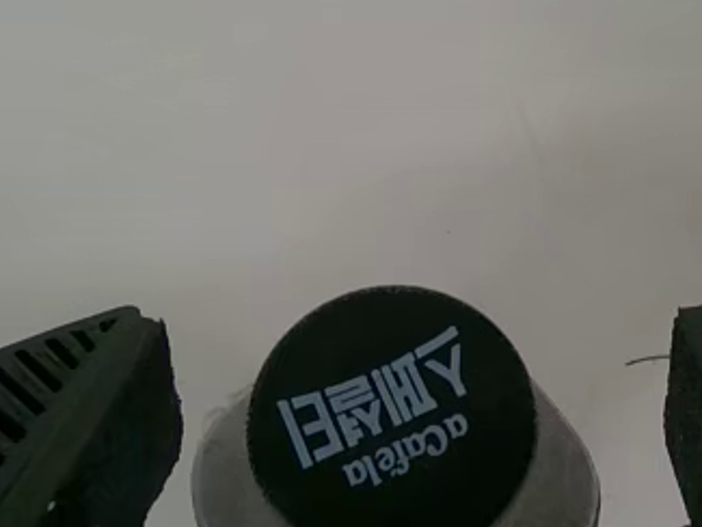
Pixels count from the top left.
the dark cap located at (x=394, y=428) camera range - 114 mm
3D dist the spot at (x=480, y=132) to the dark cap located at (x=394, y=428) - 231 mm
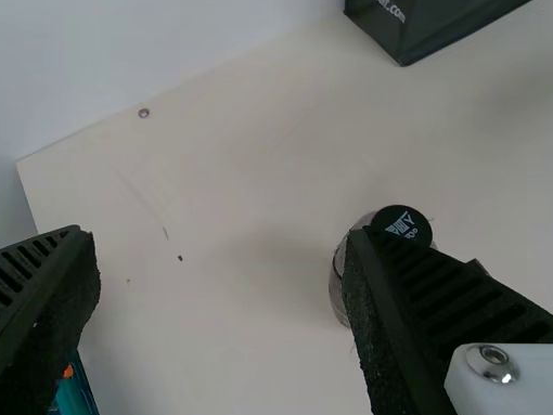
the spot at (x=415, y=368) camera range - 74 mm
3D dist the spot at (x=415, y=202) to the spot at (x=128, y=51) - 364 mm
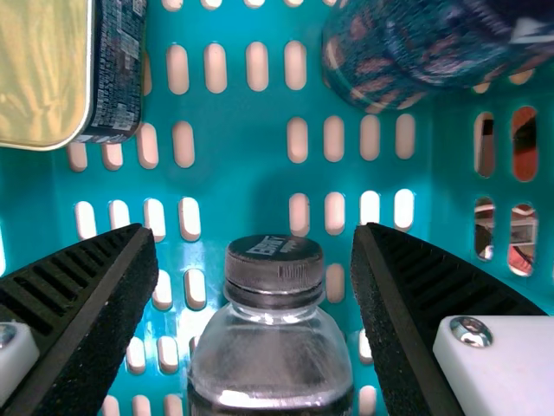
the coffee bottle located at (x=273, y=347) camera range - 120 mm
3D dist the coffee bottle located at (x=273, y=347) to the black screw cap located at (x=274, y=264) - 30 mm
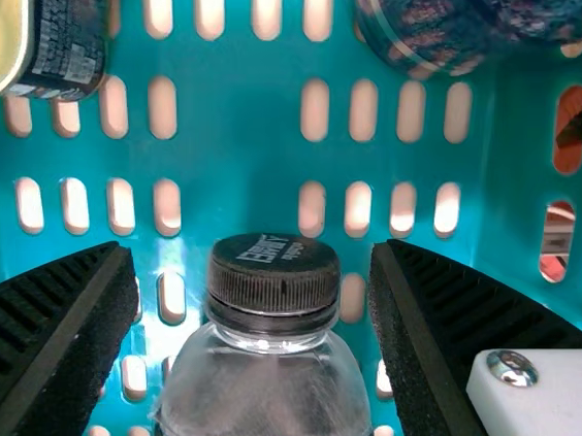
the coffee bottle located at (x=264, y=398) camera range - 106 mm
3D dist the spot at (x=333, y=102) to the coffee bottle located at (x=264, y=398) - 102 mm
